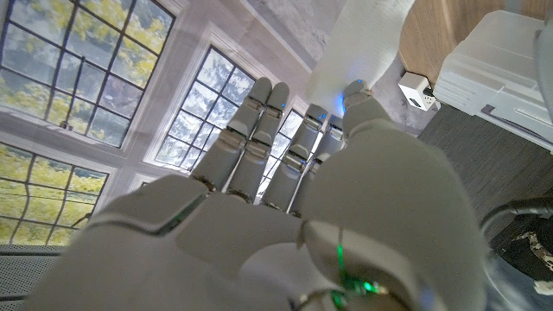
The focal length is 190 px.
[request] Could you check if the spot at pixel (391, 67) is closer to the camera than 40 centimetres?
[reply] no
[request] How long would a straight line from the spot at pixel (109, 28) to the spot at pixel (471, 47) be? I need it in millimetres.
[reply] 579 millimetres
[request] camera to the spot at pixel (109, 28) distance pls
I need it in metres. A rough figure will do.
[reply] 0.30 metres
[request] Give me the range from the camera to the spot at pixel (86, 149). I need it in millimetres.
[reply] 380 millimetres
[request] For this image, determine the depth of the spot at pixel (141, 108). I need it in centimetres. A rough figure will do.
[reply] 37 centimetres
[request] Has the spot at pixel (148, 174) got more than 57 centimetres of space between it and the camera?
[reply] no
